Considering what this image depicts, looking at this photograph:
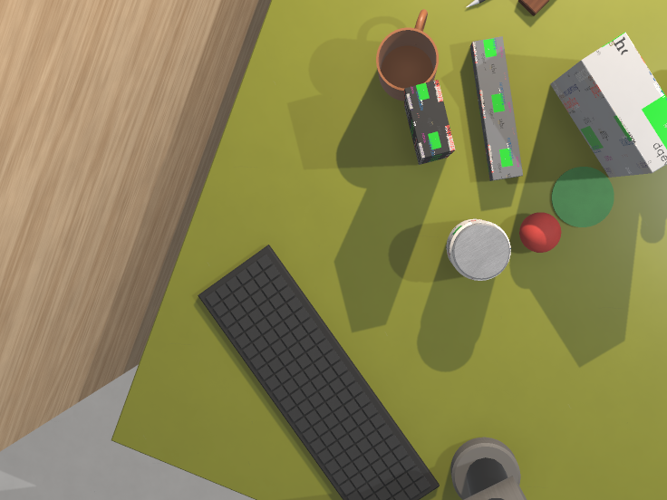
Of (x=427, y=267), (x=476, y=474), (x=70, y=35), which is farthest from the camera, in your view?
(x=427, y=267)

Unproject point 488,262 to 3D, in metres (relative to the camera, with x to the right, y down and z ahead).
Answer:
(0.204, 0.016, 1.042)

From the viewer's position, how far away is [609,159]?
1.068 metres

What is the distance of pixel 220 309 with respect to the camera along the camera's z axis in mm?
1167

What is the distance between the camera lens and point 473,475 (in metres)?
1.089

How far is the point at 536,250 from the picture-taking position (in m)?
1.099

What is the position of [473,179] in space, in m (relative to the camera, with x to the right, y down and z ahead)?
(0.201, -0.101, 1.140)

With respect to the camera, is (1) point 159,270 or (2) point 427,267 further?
(1) point 159,270

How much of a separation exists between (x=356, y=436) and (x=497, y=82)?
54.3cm

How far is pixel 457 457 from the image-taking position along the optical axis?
1137 millimetres

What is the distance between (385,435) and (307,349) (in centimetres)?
17.0

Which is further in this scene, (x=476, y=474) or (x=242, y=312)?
(x=242, y=312)

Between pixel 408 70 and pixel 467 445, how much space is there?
1.794 feet

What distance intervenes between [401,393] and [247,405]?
0.755 feet

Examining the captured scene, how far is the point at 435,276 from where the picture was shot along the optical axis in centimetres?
115.4

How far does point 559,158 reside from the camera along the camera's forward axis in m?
1.127

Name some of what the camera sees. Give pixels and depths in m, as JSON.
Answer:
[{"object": "ball", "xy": [540, 232], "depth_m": 1.081}, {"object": "jar", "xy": [478, 249], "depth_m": 1.042}, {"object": "box", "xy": [496, 109], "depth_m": 1.094}, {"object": "keyboard", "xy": [318, 389], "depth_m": 1.162}]

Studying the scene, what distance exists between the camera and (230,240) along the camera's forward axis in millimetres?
1176
